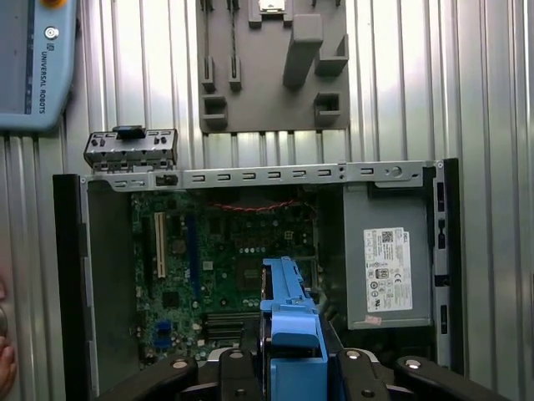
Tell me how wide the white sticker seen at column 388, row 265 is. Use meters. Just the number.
0.041

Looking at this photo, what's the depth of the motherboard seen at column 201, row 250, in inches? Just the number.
17.6

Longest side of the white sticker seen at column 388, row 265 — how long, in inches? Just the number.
3.1

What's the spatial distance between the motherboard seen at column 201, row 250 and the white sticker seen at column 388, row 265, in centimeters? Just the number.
24.5

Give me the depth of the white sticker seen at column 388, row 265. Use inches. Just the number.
12.1

